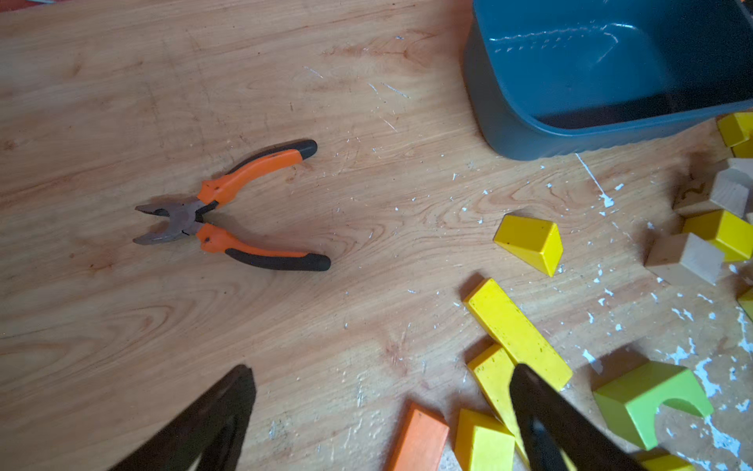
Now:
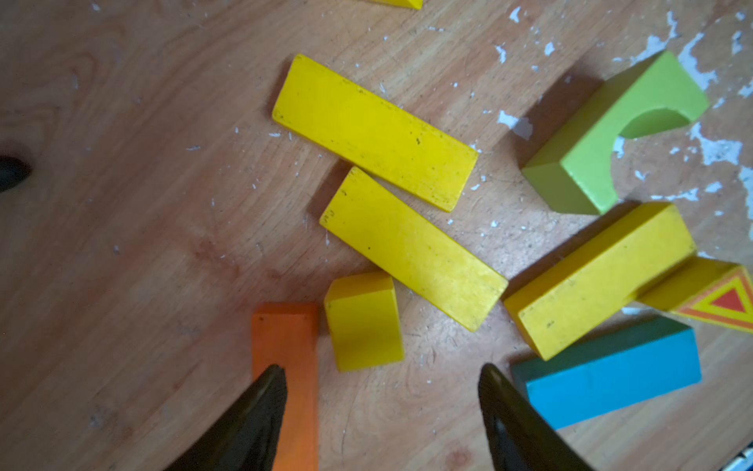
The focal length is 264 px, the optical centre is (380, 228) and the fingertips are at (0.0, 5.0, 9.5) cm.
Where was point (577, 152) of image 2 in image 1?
[635, 402]
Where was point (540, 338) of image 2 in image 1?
out of view
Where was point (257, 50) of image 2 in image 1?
[463, 259]
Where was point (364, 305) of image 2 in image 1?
[496, 439]
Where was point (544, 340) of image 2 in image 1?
out of view
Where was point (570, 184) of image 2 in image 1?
[628, 420]
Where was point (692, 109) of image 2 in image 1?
[703, 409]
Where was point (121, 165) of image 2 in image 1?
[371, 282]
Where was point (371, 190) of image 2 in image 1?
[508, 365]
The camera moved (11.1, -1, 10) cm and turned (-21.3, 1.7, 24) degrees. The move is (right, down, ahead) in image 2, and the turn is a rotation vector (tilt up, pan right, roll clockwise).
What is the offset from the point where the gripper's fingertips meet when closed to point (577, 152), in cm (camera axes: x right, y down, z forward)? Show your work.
In image 1: (635, 402)
Lens distortion: small
Corrected for the turn = (635, 402) rotated by (21.3, -1.7, -24) degrees = (624, 186)
Parallax in x = 624 - 577 = 47 px
Pixels from centre = 624 - 380 = 244 px
Depth = (focal length * move right - pixels from centre * move ahead) / parallax = (264 * 11.1 - 244 * 10) / 47 = (2930.4 - 2440) / 47 = 490.4 / 47 = 10.4 cm
Right of the camera: about 7.8 cm
Down from the camera: about -2.8 cm
Offset = (right, down, depth) - fingertips = (7.8, -2.8, 10.4) - (0.0, 5.0, 9.5) = (7.8, -7.8, 0.9) cm
Between the fingers? no
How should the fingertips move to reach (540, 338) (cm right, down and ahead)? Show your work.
In image 1: out of view, so can't triangulate
Estimated depth: about 12.9 cm
Right of the camera: about 7.8 cm
Down from the camera: about 5.0 cm
Offset = (right, down, depth) - fingertips = (7.8, 5.0, 12.9) - (0.0, 5.0, 9.5) = (7.8, 0.0, 3.4) cm
Between the fingers? no
